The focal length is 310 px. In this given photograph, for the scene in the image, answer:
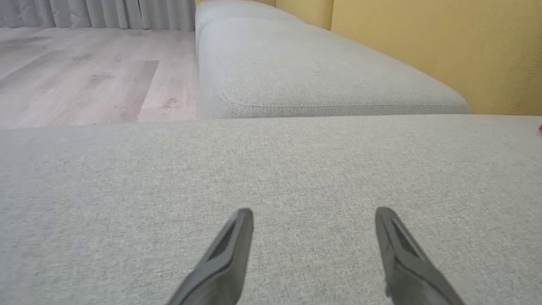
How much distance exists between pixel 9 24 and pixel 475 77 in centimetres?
390.9

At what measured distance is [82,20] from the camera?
328.2 centimetres

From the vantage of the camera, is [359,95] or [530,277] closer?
[530,277]

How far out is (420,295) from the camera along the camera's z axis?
0.064m

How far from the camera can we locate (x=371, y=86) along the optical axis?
1.974ft

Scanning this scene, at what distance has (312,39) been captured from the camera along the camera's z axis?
97.9 centimetres

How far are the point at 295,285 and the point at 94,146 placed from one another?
228 mm

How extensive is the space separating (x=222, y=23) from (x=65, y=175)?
1144mm

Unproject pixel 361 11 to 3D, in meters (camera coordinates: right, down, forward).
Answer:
(0.356, -0.548, 1.233)

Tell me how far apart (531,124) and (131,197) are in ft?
1.618

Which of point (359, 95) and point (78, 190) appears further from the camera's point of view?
point (359, 95)

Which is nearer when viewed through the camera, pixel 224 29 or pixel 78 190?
pixel 78 190

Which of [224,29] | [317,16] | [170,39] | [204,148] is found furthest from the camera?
[170,39]

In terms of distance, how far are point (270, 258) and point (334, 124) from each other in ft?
0.716

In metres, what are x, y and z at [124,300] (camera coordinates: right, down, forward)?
(-0.068, 0.068, 0.141)

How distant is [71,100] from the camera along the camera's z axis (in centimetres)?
148.7

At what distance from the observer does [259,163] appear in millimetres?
252

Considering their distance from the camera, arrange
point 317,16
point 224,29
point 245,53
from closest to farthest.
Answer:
point 245,53 < point 224,29 < point 317,16

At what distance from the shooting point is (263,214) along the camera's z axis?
19.3cm

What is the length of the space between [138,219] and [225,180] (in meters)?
0.063

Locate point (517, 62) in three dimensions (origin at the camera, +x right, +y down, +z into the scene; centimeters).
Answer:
(49.9, -18.8, 58.0)

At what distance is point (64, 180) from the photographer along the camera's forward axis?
0.232 meters

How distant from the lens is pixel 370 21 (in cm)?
117.0
